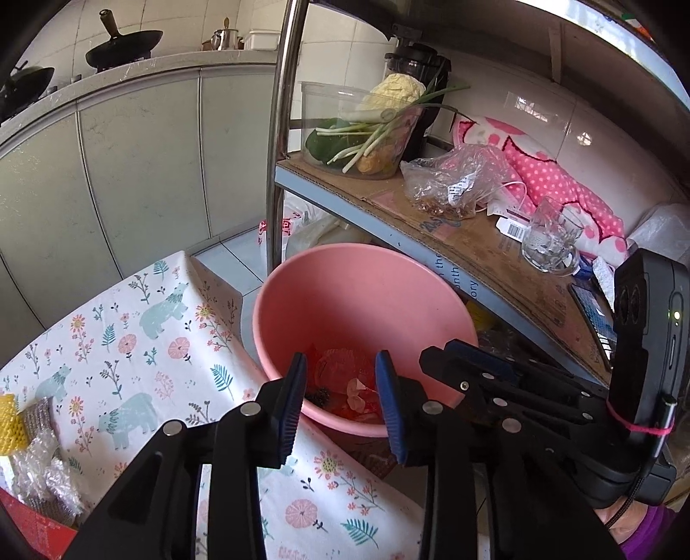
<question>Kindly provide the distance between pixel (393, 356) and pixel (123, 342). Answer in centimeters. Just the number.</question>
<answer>35.9</answer>
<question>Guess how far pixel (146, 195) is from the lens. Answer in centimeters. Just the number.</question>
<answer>63.9</answer>
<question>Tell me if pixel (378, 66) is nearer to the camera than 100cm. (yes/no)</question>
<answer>Yes</answer>
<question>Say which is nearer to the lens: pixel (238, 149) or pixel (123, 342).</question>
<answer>pixel (123, 342)</answer>
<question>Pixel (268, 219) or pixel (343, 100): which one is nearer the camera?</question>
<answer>pixel (343, 100)</answer>
